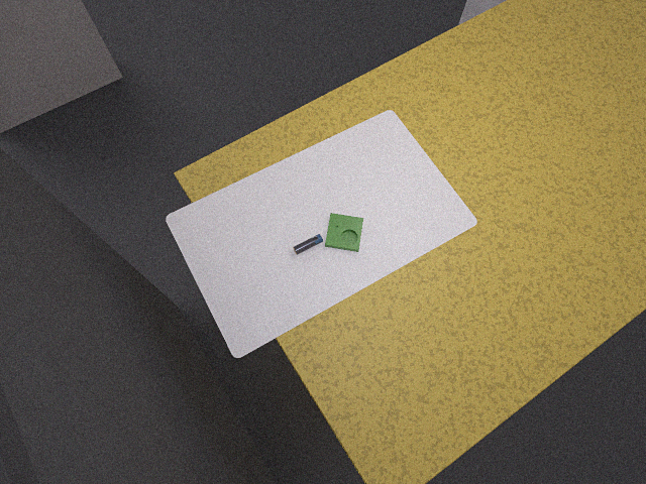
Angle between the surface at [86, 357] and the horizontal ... 90 degrees
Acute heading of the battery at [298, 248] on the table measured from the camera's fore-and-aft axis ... 58 degrees
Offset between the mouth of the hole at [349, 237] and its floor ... 11 mm
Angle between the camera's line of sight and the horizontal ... 68 degrees
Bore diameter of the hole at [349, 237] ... 40 mm
